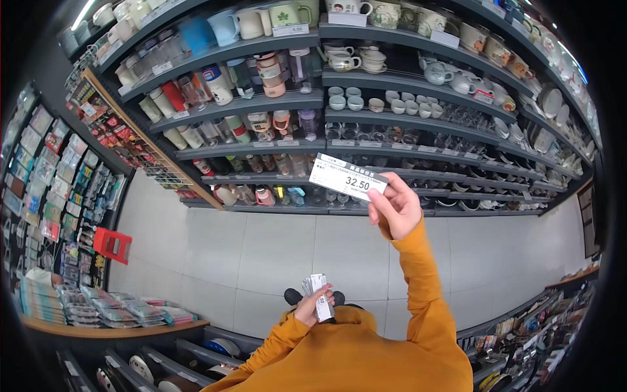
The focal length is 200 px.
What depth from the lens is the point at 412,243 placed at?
24.3cm

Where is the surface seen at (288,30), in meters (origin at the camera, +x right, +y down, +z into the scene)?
(-0.039, -0.465, 0.401)

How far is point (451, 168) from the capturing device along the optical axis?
94.8 centimetres

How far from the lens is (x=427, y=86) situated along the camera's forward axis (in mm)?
507

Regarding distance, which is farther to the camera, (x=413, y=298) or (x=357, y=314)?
(x=357, y=314)

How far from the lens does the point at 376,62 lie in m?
0.490

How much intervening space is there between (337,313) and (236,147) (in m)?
0.881

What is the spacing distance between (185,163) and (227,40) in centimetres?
91.4

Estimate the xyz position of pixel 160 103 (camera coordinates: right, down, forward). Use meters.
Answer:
(-0.659, -0.453, 0.679)

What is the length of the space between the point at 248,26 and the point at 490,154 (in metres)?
1.327

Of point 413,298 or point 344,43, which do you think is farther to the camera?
point 344,43

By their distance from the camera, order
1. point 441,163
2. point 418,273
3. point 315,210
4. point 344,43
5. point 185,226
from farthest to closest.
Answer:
1. point 185,226
2. point 315,210
3. point 441,163
4. point 344,43
5. point 418,273

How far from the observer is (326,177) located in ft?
0.840

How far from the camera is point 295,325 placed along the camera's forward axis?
387mm

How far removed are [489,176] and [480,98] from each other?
79.9 centimetres

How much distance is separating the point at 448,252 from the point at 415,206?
2142 millimetres

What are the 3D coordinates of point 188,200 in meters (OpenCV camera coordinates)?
(-1.125, 0.003, 1.758)

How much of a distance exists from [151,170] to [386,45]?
1.621 metres

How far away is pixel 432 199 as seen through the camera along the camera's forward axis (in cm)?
131.2

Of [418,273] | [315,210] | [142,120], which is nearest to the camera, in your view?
[418,273]

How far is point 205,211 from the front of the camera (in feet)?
5.875

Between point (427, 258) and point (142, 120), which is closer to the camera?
point (427, 258)

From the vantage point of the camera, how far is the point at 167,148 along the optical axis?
95.3cm
